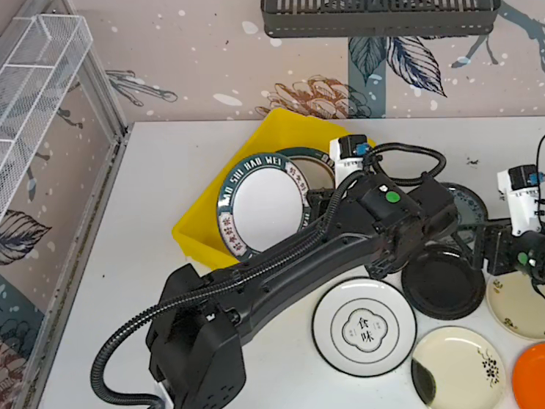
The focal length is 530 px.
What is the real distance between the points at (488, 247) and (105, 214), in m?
0.782
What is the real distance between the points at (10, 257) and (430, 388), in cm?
73.5
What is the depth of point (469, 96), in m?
1.247
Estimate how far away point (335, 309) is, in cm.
93.8
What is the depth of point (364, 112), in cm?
128.2
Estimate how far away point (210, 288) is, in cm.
48.7
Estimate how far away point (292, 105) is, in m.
1.266
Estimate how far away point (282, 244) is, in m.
0.533
